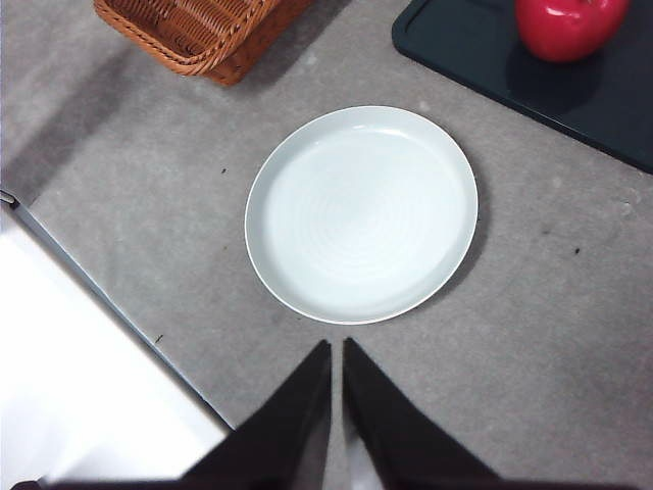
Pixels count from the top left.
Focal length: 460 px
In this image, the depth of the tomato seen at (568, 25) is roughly 325 millimetres.
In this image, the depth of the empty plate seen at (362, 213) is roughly 373 millimetres.
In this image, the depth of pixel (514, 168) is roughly 356 millimetres.
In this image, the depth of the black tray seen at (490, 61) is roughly 389 millimetres.
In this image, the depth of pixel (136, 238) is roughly 426 millimetres.
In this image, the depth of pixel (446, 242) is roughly 346 millimetres.
